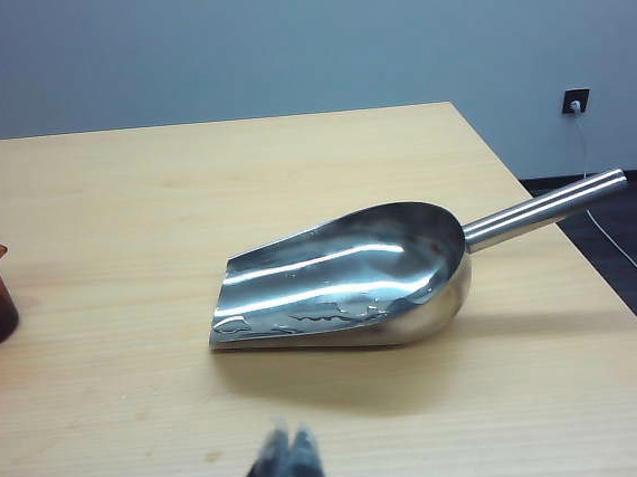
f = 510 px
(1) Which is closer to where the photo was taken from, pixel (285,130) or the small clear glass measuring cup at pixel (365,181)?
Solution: I'd need a view that shows the small clear glass measuring cup, and this one doesn't.
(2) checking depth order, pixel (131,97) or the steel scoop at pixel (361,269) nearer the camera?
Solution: The steel scoop at pixel (361,269), it seems.
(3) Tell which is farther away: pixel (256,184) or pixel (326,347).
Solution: My answer is pixel (256,184).
